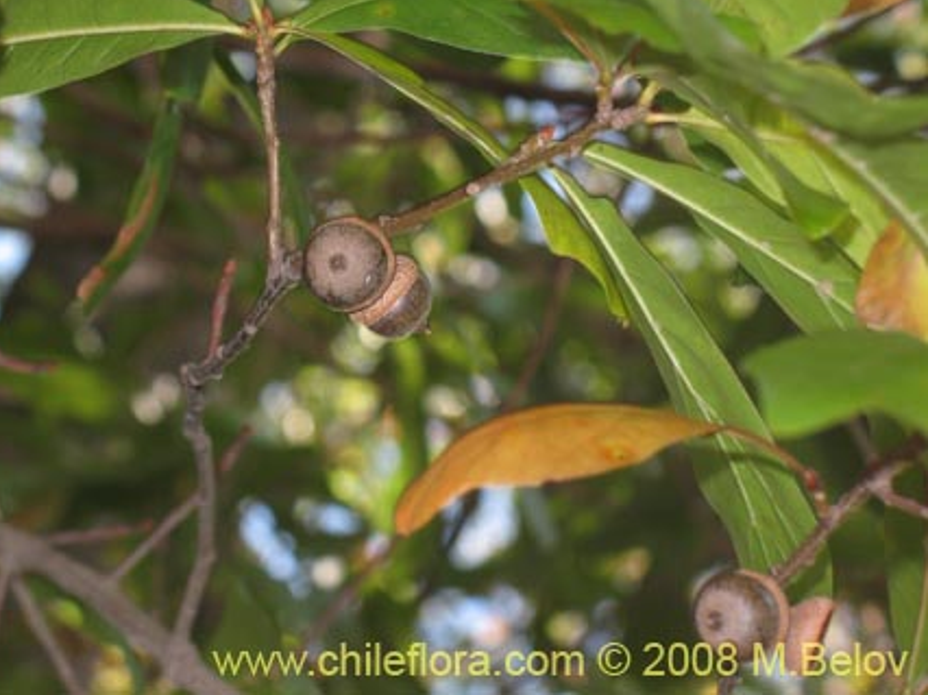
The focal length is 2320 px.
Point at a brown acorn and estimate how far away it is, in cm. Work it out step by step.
Position in the image: (741, 613)
Opposite edges: (693, 604), (787, 619)
Apparent size = sqrt((787 - 693)^2 + (619 - 604)^2) = 95 px
Real size: about 1.3 cm
Distance from the camera = focal length * real size / apparent size = 2320 * 1.3 / 95 = 31.7 cm
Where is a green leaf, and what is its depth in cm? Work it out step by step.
Position in the image: (706, 395)
Opposite edges: (567, 177), (811, 587)
Apparent size = sqrt((811 - 567)^2 + (587 - 177)^2) = 477 px
Real size: about 7.0 cm
Distance from the camera = focal length * real size / apparent size = 2320 * 7.0 / 477 = 34.0 cm
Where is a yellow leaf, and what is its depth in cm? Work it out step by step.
Position in the image: (543, 452)
Opposite edges: (399, 500), (717, 425)
Apparent size = sqrt((717 - 399)^2 + (500 - 425)^2) = 327 px
Real size: about 4.3 cm
Distance from the camera = focal length * real size / apparent size = 2320 * 4.3 / 327 = 30.5 cm
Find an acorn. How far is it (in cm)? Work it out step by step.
Position in the image: (367, 277)
Opposite edges: (312, 234), (425, 325)
Apparent size = sqrt((425 - 312)^2 + (325 - 234)^2) = 145 px
Real size: about 2.0 cm
Distance from the camera = focal length * real size / apparent size = 2320 * 2.0 / 145 = 32.0 cm
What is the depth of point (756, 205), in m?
0.325
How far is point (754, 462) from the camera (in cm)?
34.4
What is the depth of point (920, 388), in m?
0.254
